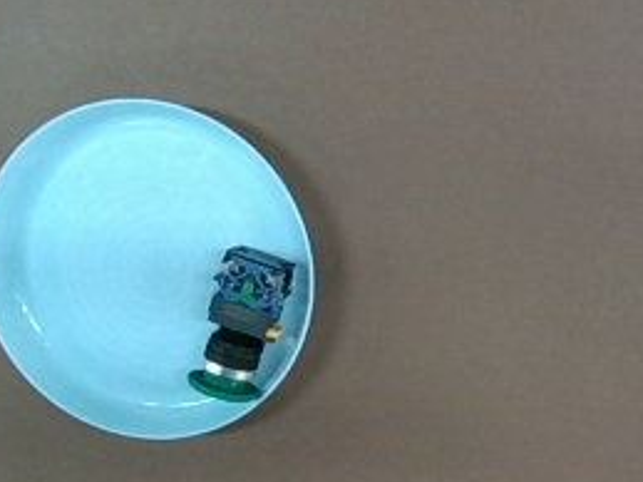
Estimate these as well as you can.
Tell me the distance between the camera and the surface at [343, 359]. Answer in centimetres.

approximately 53.4 centimeters

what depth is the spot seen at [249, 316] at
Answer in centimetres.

approximately 51.4 centimeters

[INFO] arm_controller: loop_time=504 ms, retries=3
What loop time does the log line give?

504 ms

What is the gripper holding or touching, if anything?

No gripper is visible in the photo, so I can't see it holding or touching anything.

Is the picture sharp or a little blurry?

A little blurry

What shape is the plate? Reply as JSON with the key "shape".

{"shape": "round"}

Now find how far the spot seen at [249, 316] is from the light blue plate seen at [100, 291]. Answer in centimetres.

approximately 9.8 centimeters

